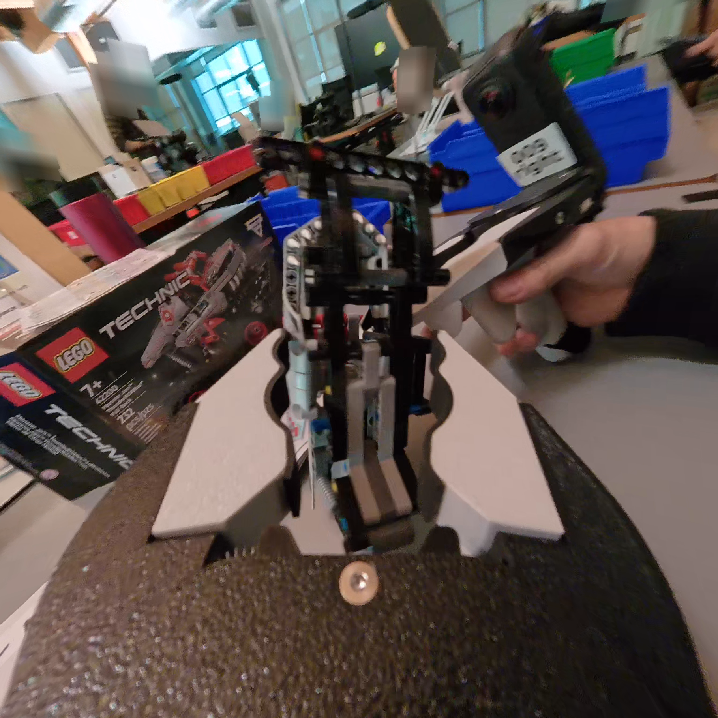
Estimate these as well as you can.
**Question:** Which one is deeper in the image, point <238, 120> or point <672, 654>? Tell me briefly.
**Answer:** It would be point <238, 120>.

**Question:** Find the difference in distance from the camera, point <467, 117> versus point <107, 413>. Use inches. Tell me briefly.
**Answer:** 34.7 inches.

**Question:** Could you estimate how far point <117, 142> is from the camera (inches)? Tell me briefly.
**Answer:** Close to 80.9 inches.

**Question:** What's the 3D distance point <467, 117> to point <109, 444> (inches)? Tell me briefly.
**Answer:** About 54.9 inches apart.

